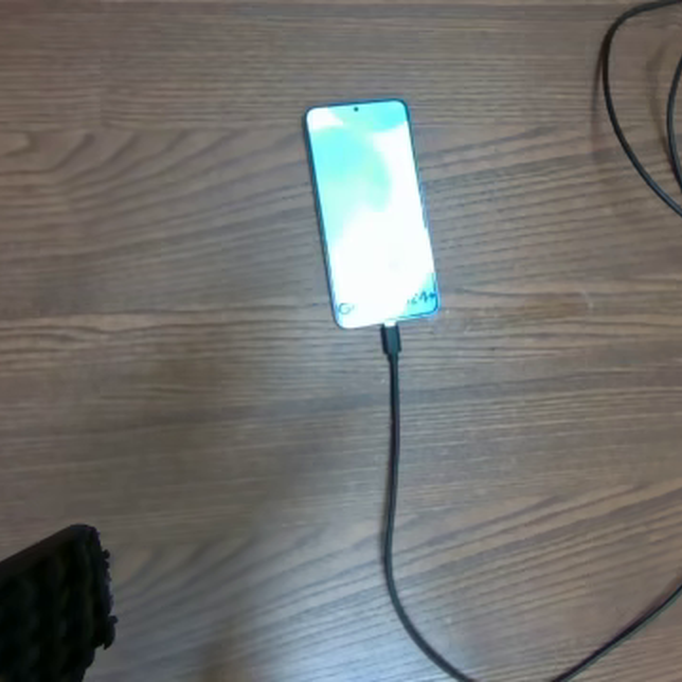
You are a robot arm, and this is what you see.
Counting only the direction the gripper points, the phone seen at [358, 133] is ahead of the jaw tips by 388 mm.
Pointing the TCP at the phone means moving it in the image up.
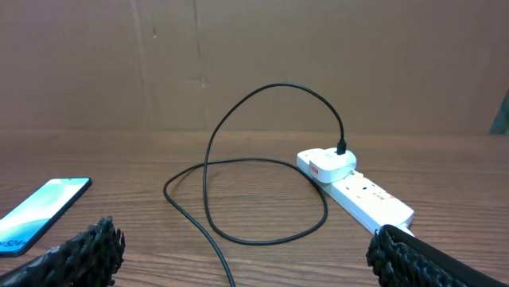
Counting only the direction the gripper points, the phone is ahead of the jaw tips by 206 mm.
